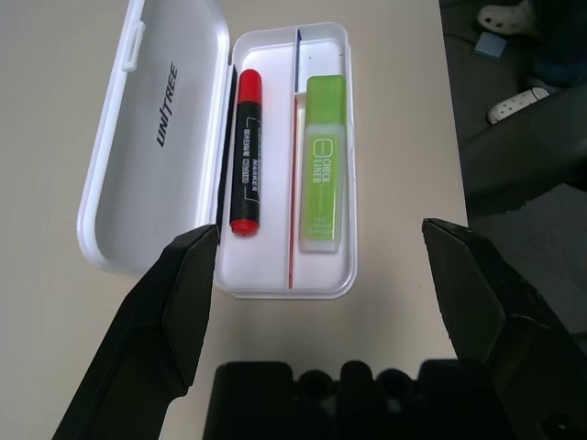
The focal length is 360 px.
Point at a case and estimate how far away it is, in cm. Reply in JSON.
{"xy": [161, 155], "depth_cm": 19.5}
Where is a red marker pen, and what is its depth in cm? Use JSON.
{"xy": [245, 201], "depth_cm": 22.5}
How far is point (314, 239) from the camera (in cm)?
21.2
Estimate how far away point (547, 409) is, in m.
0.066
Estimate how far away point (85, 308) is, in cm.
23.1
